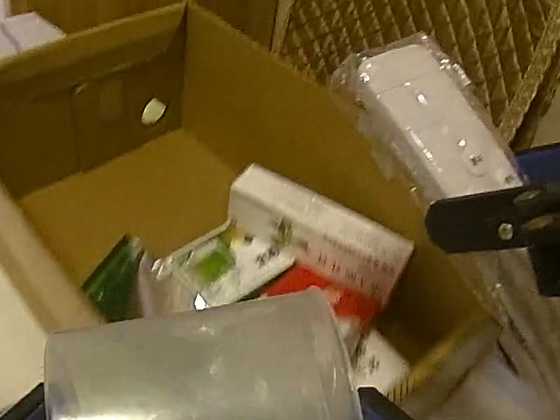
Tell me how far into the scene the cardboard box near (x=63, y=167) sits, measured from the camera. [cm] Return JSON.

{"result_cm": 50}

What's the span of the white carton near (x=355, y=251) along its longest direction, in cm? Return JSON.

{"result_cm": 12}

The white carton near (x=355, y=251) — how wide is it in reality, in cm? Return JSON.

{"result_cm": 4}

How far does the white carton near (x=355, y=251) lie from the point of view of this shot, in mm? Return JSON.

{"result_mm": 381}

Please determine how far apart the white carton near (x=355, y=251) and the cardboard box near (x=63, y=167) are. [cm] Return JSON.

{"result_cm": 25}

